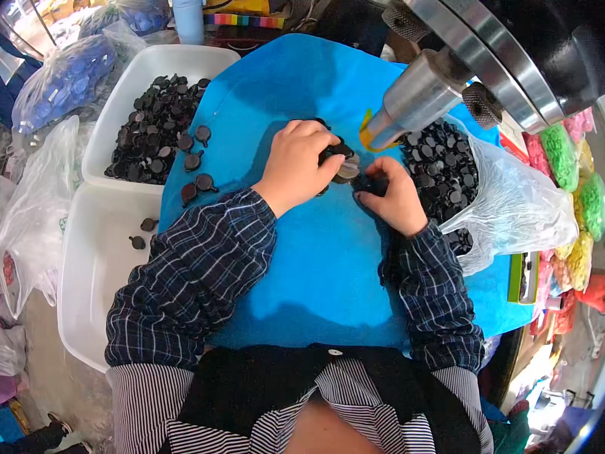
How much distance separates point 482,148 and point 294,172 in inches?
15.24

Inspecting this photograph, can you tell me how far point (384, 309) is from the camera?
0.323m

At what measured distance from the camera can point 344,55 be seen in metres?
0.311

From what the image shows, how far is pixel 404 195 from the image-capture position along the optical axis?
291 mm

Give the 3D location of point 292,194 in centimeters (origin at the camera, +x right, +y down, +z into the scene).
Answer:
(-1.1, -3.8, 26.3)

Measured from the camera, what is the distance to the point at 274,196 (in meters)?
0.259

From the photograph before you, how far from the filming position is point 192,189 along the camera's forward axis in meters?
0.294

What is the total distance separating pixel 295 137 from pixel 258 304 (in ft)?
0.718

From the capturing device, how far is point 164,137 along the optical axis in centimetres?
35.0

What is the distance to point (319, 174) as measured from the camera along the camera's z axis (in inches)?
10.59

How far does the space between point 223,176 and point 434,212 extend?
1.135 feet

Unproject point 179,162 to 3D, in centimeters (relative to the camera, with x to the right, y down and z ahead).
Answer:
(-18.2, -9.8, 30.3)

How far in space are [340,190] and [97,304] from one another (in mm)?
526

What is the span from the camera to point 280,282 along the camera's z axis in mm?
299

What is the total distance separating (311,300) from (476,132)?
0.587 meters

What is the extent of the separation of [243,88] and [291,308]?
13.49 inches

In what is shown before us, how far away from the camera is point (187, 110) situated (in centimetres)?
38.8

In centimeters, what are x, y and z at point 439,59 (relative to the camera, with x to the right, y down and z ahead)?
(10.1, -12.0, 11.2)
